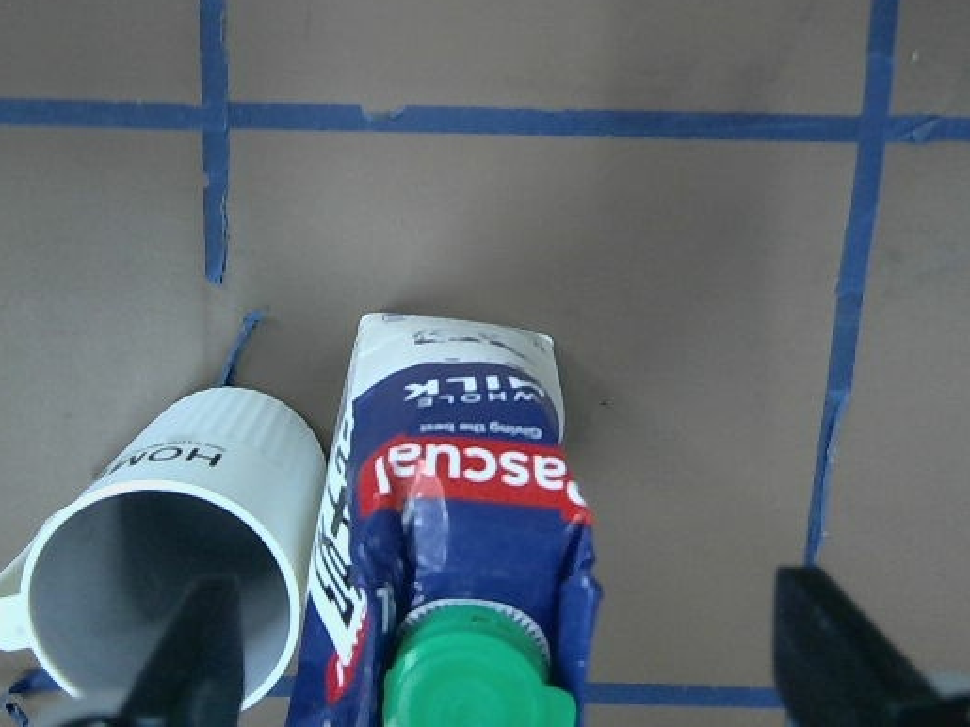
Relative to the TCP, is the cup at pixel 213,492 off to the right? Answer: no
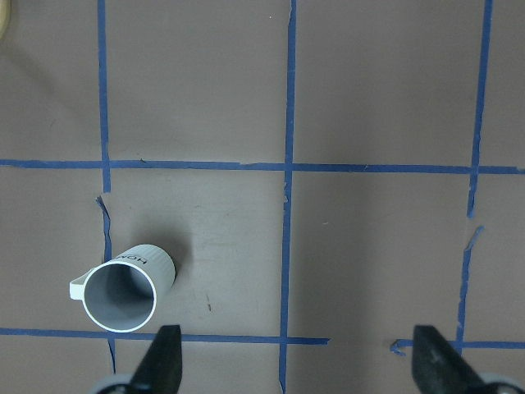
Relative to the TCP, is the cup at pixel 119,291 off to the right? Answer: no
